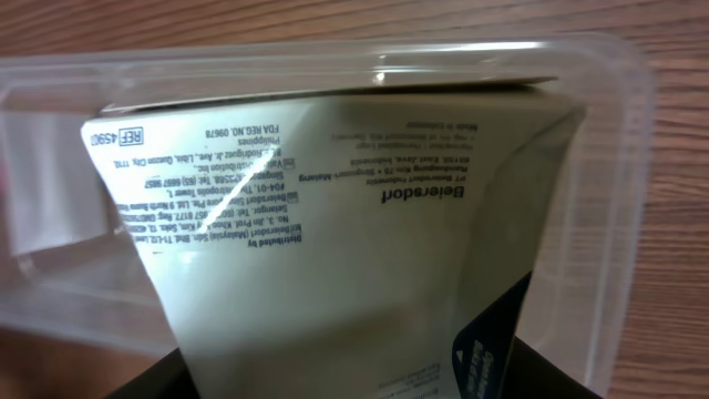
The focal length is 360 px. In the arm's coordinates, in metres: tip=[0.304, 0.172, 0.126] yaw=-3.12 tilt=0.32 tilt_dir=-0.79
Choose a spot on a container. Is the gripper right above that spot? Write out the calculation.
Container: pixel (68, 88)
Where the gripper would land: (400, 211)
Error right in the picture ≈ -0.255 m
Error up in the picture ≈ 0.081 m
Picture right, in the arm's axes = (cos(yaw), sin(yaw)) = (cos(-3.12), sin(-3.12)) = (-1.000, -0.022)
Picture up, in the arm's axes = (-sin(yaw), cos(yaw)) = (0.022, -1.000)
Move = error right * picture right + error up * picture up = -0.255 * (-1.000, -0.022) + 0.081 * (0.022, -1.000) = (0.257, -0.075) m
Target = tip + move = (0.304, 0.172) + (0.257, -0.075) = (0.561, 0.097) m
Distance to move = sqrt(0.257^2 + (-0.075)^2) = 0.268 m
Lined up (within 0.02 m)? 0.268 >= 0.02, so no
